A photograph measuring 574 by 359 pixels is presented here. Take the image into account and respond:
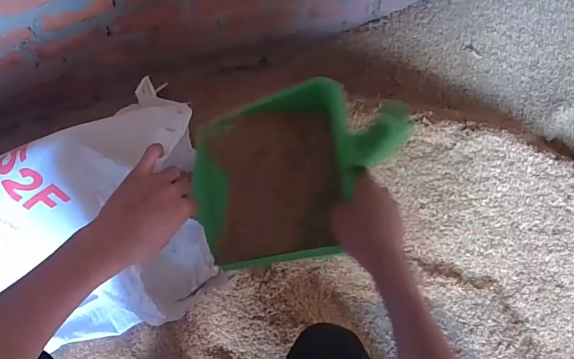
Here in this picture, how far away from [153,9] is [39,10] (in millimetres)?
251

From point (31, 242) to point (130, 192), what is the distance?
1.005 feet

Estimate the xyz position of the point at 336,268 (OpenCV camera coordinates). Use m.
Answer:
(0.103, 0.175, 0.868)

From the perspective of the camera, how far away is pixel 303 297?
2.714 ft

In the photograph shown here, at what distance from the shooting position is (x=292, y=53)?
112.4 cm

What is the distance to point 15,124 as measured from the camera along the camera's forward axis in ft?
3.522

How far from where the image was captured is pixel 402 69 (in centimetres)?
104.0

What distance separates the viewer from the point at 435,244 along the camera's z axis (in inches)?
35.62

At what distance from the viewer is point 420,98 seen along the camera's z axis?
1.014m

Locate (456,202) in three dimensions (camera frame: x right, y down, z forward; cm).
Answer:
(37.4, 3.6, 90.1)

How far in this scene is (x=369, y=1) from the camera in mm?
1035

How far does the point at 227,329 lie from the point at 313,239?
0.303m

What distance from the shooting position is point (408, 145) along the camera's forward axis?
0.902 m

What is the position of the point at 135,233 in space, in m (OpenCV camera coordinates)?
(-0.148, 0.052, 0.408)

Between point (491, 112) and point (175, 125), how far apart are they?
77.4 centimetres

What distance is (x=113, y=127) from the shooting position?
20.83 inches
